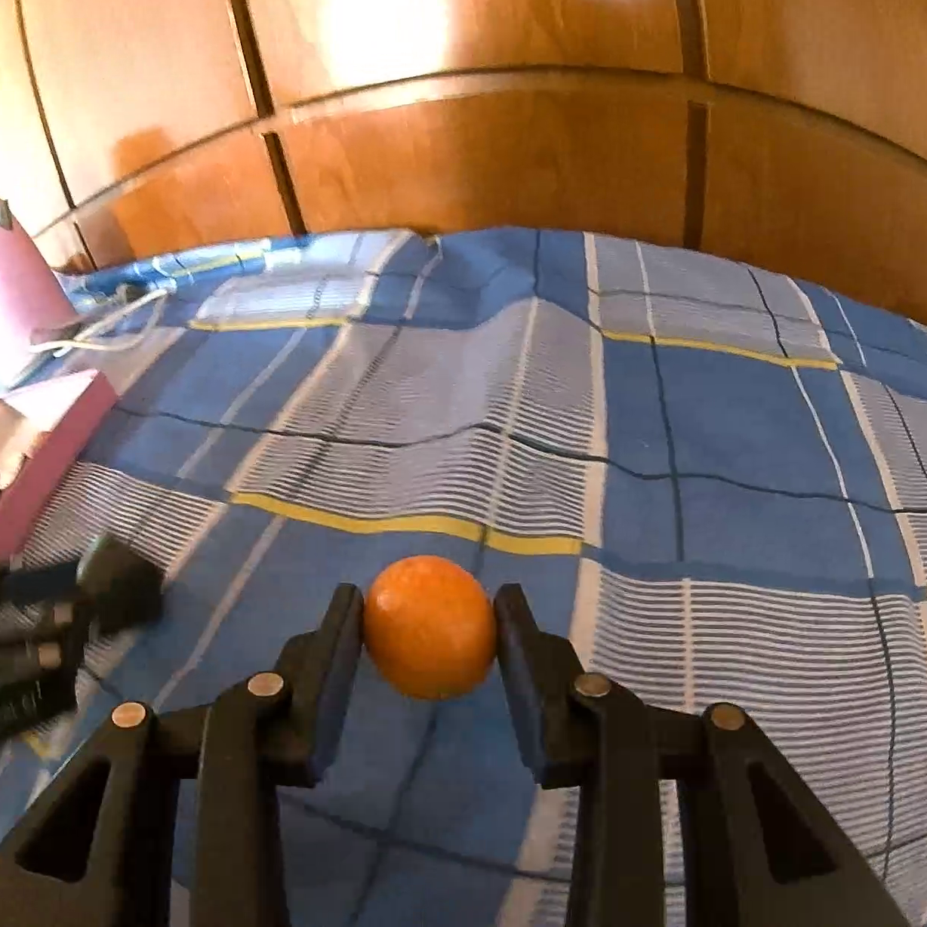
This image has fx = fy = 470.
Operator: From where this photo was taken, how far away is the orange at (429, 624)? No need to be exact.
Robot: 9 cm.
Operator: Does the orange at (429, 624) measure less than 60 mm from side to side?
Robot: Yes.
